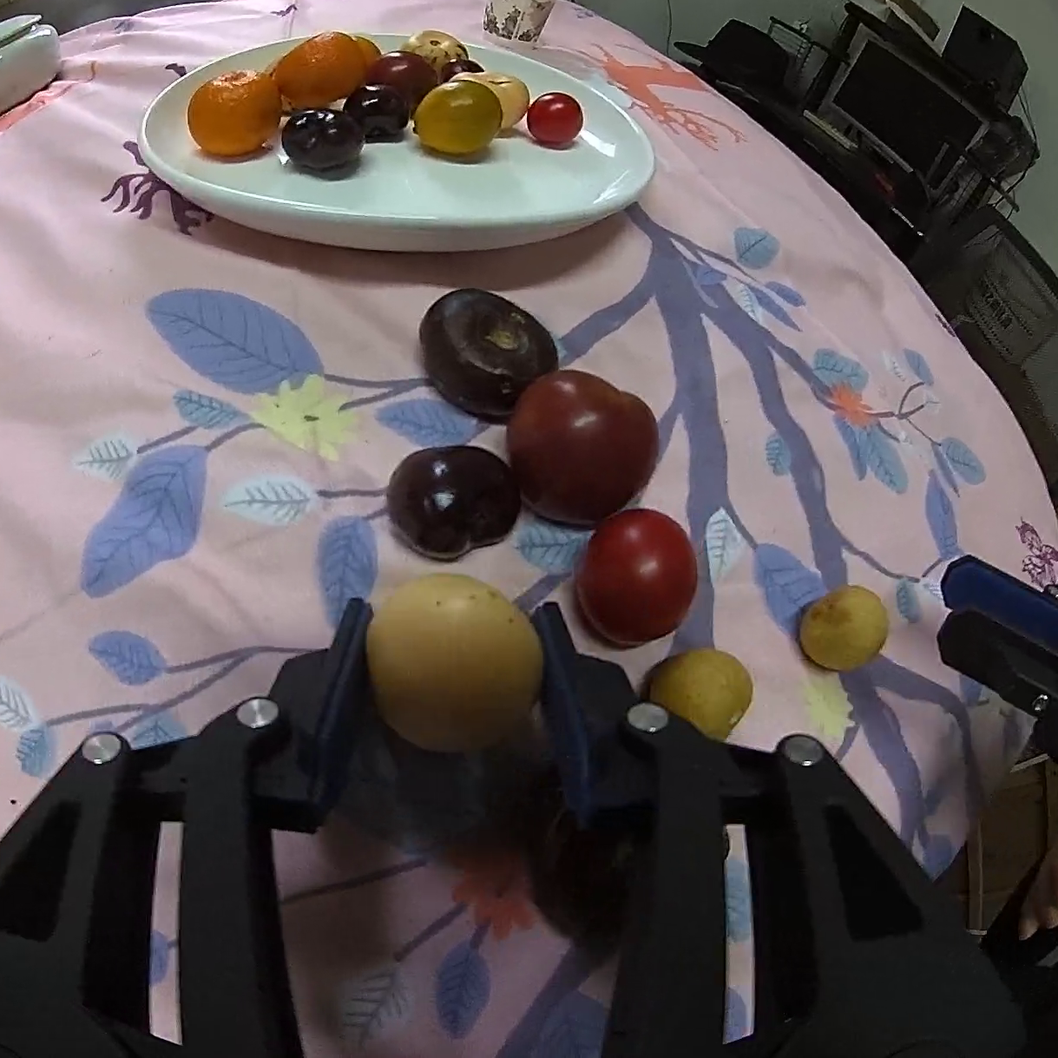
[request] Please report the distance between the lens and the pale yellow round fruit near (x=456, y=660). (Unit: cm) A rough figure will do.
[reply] 9 cm
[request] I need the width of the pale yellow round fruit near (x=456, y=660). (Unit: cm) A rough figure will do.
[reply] 3 cm
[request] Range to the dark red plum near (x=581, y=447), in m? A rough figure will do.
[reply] 0.12 m
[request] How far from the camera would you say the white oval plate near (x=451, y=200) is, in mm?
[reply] 209 mm
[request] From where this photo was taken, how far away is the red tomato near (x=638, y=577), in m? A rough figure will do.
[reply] 0.11 m
